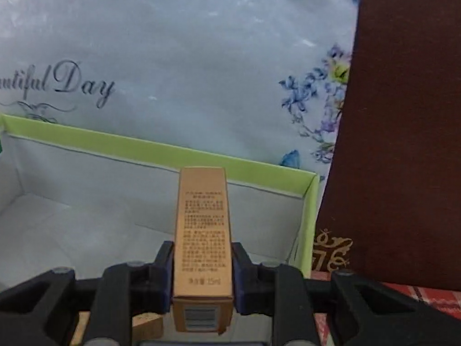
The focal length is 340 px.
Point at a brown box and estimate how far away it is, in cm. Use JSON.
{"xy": [203, 251], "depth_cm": 12.3}
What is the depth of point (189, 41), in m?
0.20
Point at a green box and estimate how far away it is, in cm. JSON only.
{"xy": [43, 153], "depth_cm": 27.9}
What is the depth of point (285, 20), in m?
0.18
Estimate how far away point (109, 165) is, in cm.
26.0
